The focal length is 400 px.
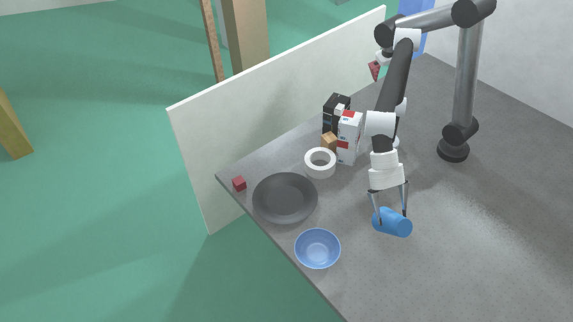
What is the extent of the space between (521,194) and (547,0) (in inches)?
27.08

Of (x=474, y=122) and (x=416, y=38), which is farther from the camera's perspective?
(x=474, y=122)

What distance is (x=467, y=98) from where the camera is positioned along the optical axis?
1305mm

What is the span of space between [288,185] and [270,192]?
0.233 ft

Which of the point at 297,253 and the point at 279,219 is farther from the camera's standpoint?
the point at 279,219

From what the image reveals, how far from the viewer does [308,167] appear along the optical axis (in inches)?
56.37

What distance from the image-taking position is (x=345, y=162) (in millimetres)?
1479

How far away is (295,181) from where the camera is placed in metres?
1.430

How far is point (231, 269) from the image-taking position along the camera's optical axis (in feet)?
6.782

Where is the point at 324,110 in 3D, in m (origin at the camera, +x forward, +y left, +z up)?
(1.481, -0.139, 0.186)

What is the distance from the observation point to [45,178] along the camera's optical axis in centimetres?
254.7

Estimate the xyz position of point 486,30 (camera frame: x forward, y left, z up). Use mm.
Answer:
(1650, -814, 530)

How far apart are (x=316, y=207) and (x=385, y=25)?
637 millimetres

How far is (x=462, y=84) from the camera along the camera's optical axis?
1.281m

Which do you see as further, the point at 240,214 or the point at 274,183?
the point at 240,214

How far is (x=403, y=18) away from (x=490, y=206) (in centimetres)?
67.7

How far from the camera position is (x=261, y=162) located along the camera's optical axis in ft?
4.967
